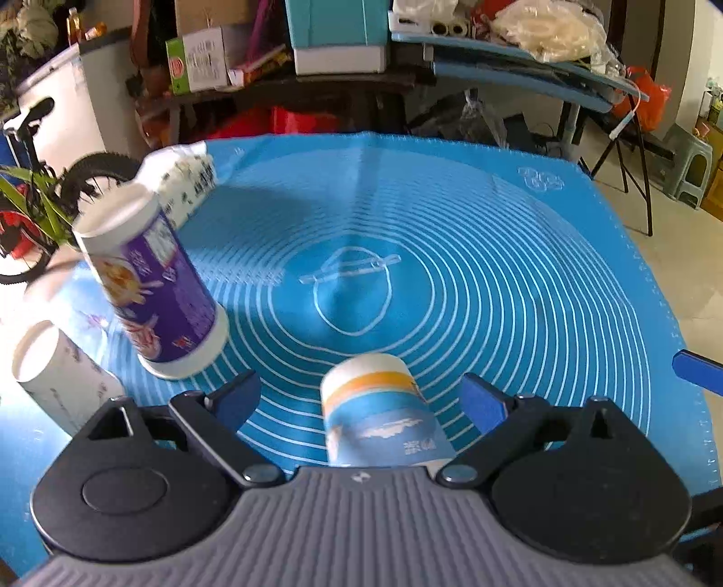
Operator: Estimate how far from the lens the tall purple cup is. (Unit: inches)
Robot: Its depth is about 6.7 inches.
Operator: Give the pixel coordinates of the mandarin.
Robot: The camera can't see the mandarin from here.
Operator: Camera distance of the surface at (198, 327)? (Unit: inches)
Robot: Its depth is about 8.2 inches.
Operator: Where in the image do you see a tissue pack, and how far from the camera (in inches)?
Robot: (185, 181), 13.0 inches
